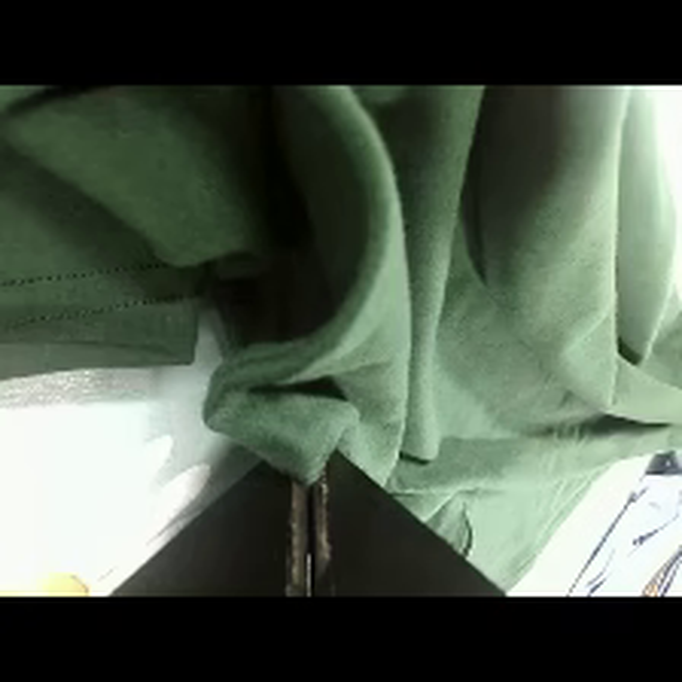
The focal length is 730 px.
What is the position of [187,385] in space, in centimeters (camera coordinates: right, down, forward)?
(-3.3, 0.8, 18.2)

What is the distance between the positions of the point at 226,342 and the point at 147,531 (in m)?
0.058

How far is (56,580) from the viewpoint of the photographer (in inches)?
7.08

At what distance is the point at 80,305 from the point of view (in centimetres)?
14.6

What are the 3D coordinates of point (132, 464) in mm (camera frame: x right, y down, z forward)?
(-46, 28, 181)

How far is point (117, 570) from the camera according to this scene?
0.640 feet

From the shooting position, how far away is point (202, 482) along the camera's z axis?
0.671ft

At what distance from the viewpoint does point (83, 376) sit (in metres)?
0.158

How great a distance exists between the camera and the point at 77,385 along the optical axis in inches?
6.20

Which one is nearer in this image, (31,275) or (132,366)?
(31,275)

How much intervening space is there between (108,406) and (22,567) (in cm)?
4.3

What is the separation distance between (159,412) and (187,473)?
26 mm

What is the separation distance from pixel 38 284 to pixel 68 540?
0.071m

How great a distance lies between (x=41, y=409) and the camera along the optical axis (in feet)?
0.503

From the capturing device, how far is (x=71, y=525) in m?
0.175

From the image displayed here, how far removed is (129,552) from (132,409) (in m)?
0.047

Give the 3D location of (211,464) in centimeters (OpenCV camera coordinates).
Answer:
(-3.0, 3.1, 20.4)

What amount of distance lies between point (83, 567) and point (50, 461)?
0.128 feet

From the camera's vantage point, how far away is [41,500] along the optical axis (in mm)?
165

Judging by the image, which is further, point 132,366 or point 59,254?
point 132,366
